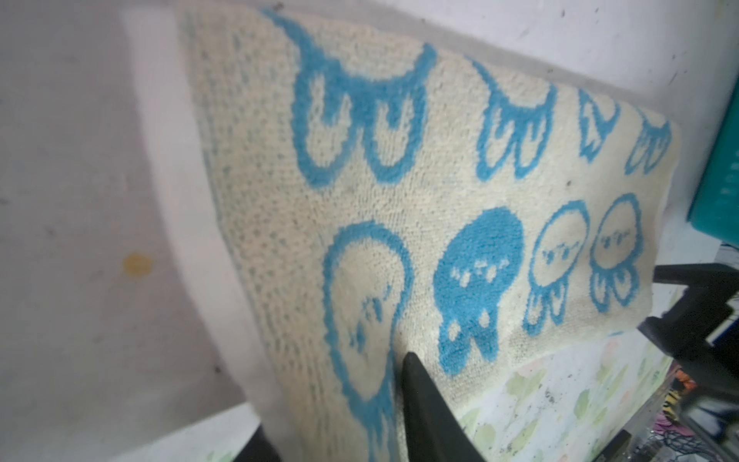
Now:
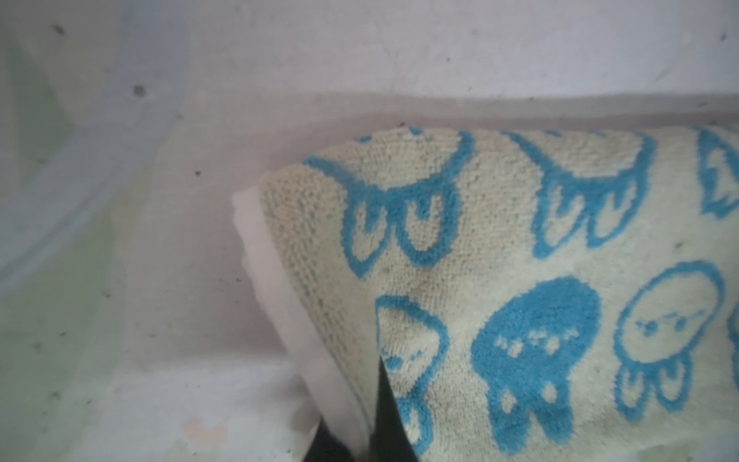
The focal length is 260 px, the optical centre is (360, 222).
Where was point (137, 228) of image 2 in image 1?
out of view
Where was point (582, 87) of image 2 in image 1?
[467, 24]
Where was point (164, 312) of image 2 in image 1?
out of view
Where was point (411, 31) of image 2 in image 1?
out of view
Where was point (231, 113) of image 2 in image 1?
out of view
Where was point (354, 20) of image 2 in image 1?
out of view
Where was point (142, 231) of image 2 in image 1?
out of view
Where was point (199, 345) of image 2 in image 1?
out of view
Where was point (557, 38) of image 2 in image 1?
out of view
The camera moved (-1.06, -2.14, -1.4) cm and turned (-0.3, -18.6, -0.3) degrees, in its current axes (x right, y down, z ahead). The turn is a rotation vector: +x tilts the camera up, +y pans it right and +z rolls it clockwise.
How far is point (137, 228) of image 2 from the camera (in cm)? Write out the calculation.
In image 1: out of view, so can't triangulate
Depth by eye ≈ 7.8 cm
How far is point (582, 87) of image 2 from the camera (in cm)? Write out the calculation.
In image 1: (467, 24)
Lens distortion: small, but non-square pixels can throw off triangulation
Depth by eye ≈ 8.5 cm
